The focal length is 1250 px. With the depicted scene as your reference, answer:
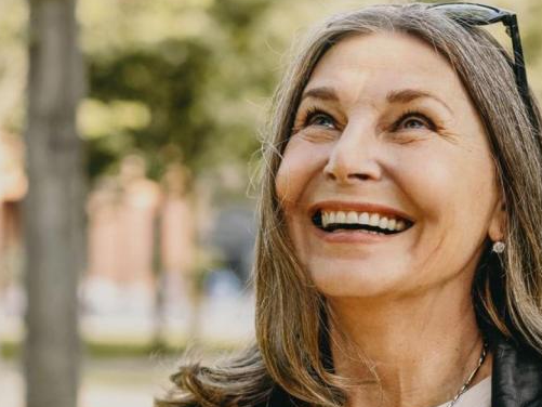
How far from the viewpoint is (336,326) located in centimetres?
209

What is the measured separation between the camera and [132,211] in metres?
47.8

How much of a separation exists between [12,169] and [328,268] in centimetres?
1502

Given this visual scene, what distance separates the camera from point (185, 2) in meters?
14.7

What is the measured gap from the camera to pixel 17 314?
43.8 meters

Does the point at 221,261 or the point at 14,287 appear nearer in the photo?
the point at 221,261

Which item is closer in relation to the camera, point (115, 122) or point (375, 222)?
point (375, 222)

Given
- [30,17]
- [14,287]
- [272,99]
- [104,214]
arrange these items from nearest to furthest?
[272,99]
[30,17]
[104,214]
[14,287]

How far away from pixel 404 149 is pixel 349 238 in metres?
0.16

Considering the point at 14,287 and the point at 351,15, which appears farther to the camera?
the point at 14,287

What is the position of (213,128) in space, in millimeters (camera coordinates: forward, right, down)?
(19962, -912, -1196)

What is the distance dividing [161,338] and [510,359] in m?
20.3

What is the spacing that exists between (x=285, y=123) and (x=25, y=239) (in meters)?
3.86

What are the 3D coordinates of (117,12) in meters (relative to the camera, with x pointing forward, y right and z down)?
(15.10, -1.85, -2.30)

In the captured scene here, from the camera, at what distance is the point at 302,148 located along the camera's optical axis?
6.57 ft

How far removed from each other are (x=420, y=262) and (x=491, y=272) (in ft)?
0.73

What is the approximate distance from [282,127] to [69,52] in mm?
3702

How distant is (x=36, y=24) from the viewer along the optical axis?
5.69m

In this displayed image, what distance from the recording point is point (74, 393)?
5676 millimetres

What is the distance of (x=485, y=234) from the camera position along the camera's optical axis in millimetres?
2013

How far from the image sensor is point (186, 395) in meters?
2.21

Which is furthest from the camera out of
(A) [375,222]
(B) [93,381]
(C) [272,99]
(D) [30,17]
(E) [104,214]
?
(E) [104,214]

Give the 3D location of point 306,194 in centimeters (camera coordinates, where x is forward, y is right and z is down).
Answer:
(198, 6, -1)
